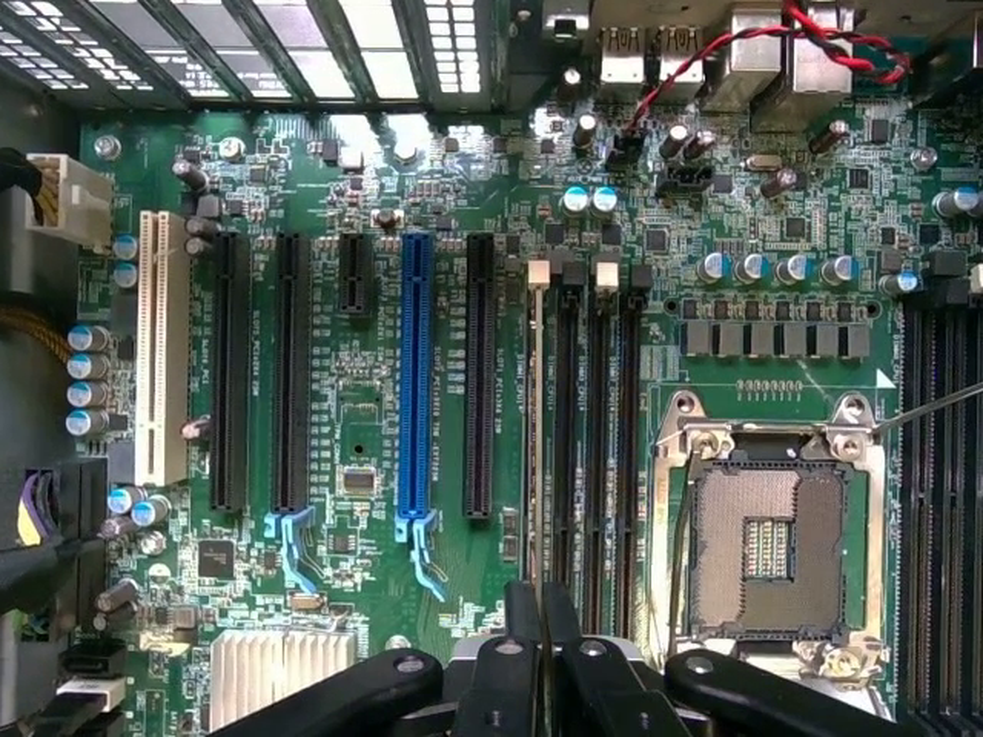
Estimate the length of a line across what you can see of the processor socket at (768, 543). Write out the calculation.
Physical size ≈ 5.8 cm
Endpoints: (766, 638), (771, 462)
Size in the image = √((771 - 766)² + (638 - 462)²) = 176 px
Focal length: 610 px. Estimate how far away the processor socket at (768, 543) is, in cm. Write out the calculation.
Distance from the camera = focal length · physical size / size in the image = 610 · 5.8 / 176 = 20.1 cm
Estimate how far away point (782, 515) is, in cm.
19.7
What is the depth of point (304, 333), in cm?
20.0
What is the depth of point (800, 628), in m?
0.197
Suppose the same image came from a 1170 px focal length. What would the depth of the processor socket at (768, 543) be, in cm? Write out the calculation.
Distance from the camera = focal length · physical size / size in the image = 1170 · 5.8 / 176 = 38.6 cm
